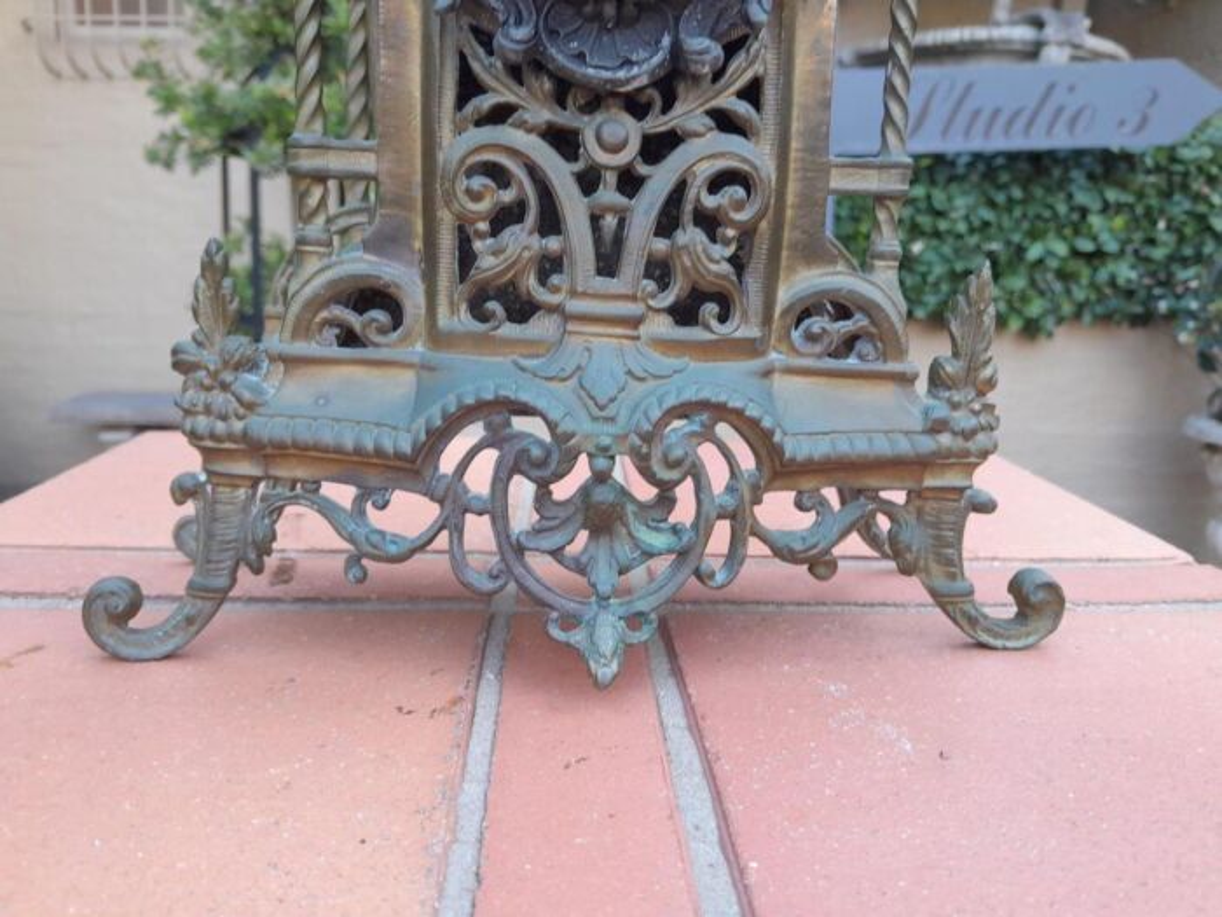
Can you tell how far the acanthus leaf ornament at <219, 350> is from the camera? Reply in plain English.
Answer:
Roughly 0.523 m.
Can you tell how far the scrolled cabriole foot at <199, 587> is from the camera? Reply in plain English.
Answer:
Roughly 0.530 m.
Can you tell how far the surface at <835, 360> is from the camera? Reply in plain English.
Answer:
Roughly 0.535 m.
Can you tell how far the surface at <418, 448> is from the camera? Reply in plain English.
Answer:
Roughly 0.507 m.
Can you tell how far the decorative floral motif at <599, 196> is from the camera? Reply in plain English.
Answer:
Roughly 0.518 m.
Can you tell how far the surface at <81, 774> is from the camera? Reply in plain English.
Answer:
Roughly 0.455 m.
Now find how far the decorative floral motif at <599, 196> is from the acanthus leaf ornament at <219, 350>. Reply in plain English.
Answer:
It comes to 0.129 m.
